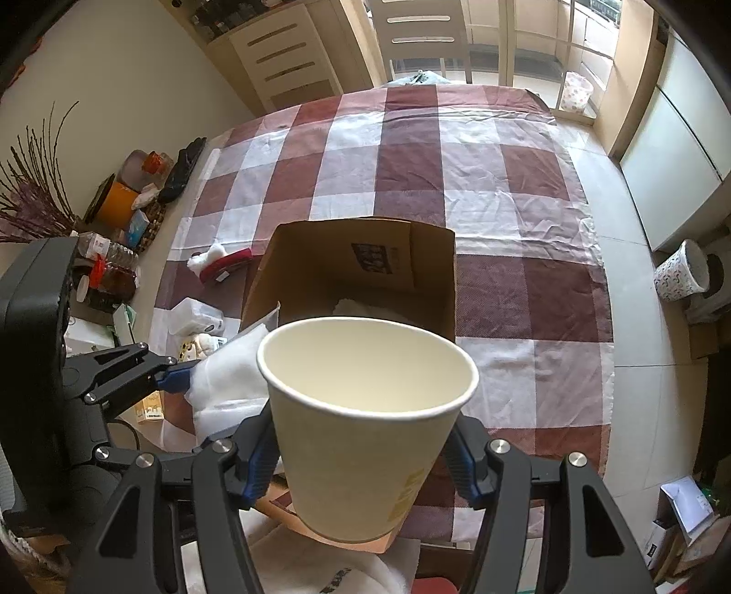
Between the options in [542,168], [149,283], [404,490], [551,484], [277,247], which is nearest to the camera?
[551,484]

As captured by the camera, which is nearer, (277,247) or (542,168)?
(277,247)

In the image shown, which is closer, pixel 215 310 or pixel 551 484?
pixel 551 484

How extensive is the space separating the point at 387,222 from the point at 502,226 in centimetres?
21.5

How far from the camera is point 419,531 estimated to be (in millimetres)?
252

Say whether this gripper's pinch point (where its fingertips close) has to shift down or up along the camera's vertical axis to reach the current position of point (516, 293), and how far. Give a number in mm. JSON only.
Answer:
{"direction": "up", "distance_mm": 61}

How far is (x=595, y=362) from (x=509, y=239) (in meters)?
0.193

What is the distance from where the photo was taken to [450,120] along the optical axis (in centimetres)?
39.0

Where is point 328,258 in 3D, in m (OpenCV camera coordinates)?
(-0.034, -0.054, 0.271)

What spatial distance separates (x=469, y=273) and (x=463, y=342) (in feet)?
0.287

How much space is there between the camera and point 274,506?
0.574 ft

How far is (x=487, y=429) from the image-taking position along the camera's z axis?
0.282 metres

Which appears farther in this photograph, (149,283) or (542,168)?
(149,283)

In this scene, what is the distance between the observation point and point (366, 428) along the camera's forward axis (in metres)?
0.066

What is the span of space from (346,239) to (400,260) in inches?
2.08

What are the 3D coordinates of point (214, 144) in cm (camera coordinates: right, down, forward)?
(-41.1, -46.4, 58.3)

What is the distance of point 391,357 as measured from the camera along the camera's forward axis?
0.396ft

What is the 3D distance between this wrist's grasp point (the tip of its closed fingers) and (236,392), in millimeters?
107

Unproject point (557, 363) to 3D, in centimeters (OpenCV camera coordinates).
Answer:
(22.6, 5.9, 26.6)

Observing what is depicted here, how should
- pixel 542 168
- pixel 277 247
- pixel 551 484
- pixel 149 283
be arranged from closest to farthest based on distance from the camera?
pixel 551 484 → pixel 277 247 → pixel 542 168 → pixel 149 283

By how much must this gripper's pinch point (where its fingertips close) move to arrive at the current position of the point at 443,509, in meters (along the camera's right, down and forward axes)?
(0.092, 0.192, 0.128)

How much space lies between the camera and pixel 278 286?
0.785ft

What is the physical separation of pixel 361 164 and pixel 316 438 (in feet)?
1.492

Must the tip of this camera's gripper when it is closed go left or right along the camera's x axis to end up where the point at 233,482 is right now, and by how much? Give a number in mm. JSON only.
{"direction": "left", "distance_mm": 41}

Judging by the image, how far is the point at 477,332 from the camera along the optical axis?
313mm

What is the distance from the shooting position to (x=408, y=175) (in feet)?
1.303

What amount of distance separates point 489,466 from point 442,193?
1.234ft
